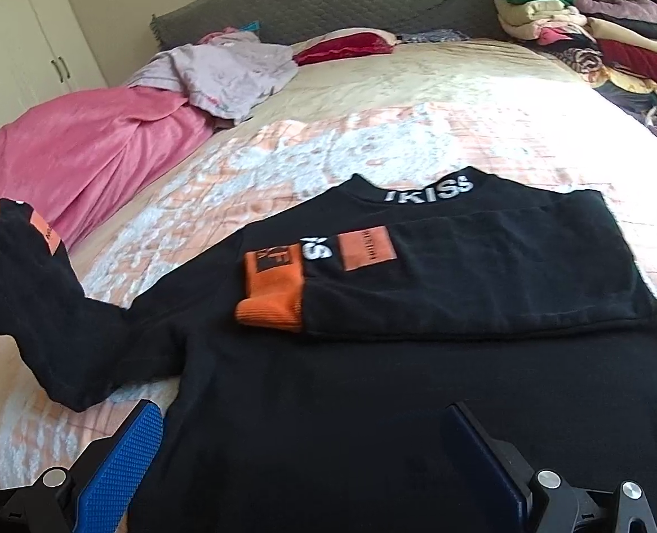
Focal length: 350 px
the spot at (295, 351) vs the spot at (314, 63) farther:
the spot at (314, 63)
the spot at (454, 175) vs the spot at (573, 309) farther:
the spot at (454, 175)
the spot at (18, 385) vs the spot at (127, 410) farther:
the spot at (18, 385)
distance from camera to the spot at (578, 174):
14 in
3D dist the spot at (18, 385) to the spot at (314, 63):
62 in
